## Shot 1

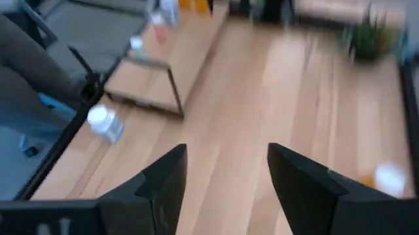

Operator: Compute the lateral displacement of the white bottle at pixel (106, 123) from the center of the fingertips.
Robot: Roughly 22 centimetres left.
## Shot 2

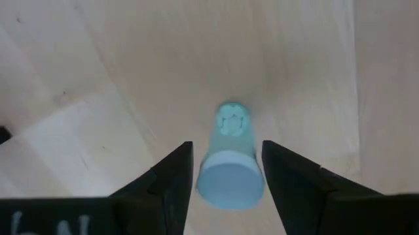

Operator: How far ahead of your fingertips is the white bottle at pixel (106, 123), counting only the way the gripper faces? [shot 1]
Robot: 29 centimetres.
